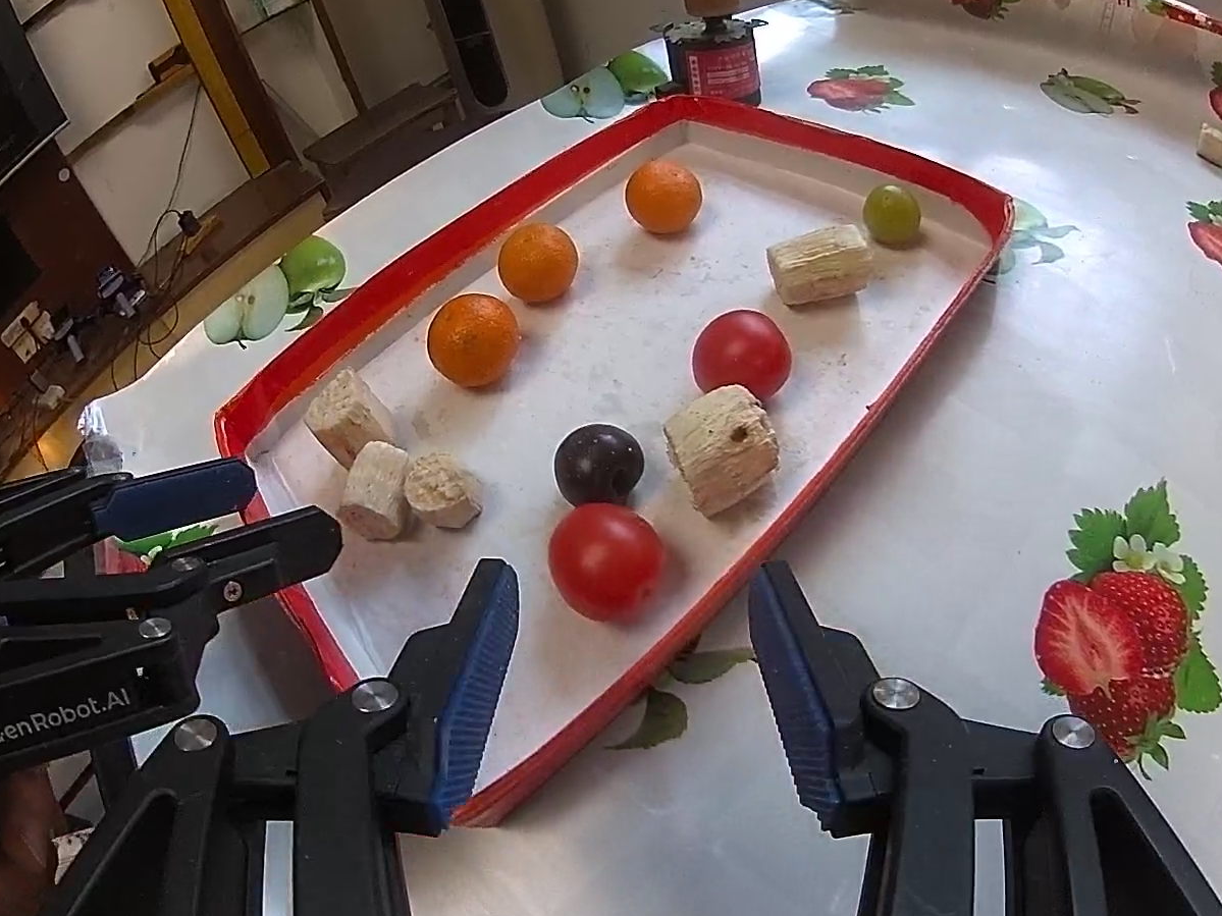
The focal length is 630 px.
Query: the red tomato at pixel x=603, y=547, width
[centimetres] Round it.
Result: 3 centimetres
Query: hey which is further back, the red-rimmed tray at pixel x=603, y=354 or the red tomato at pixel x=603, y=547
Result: the red-rimmed tray
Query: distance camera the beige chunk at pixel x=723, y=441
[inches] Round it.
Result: 7 inches
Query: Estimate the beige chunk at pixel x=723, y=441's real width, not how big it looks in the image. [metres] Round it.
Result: 0.03 metres
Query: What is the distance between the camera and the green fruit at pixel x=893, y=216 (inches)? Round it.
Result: 9 inches
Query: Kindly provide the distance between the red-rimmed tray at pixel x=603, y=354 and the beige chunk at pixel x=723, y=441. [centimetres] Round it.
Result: 9 centimetres
